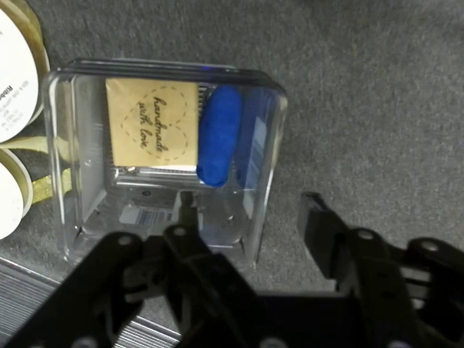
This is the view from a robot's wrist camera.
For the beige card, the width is 50 mm.
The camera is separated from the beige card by 194 mm.
